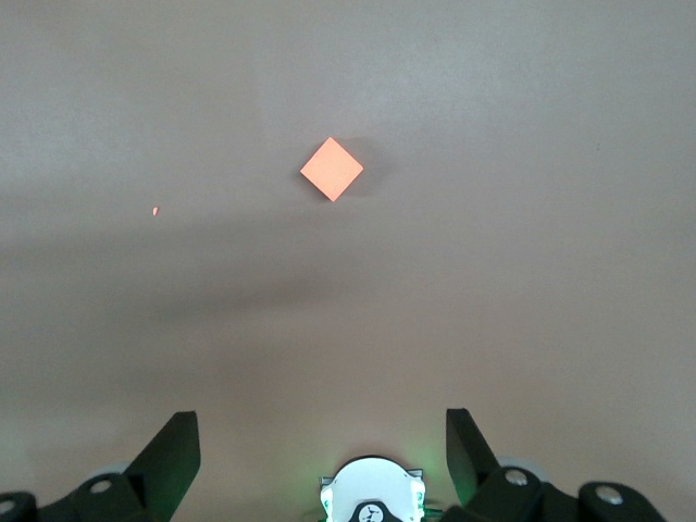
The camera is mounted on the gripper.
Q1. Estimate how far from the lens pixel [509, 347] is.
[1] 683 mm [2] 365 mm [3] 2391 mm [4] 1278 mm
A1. 1

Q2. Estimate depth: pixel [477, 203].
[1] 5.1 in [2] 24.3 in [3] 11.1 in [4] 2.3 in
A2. 2

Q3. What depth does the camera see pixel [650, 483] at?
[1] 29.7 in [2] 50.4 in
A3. 1

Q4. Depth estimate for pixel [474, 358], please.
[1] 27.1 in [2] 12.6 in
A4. 1

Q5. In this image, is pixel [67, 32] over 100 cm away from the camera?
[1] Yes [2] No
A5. 2

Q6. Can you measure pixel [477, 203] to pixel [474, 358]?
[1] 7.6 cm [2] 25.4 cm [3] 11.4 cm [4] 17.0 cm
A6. 2

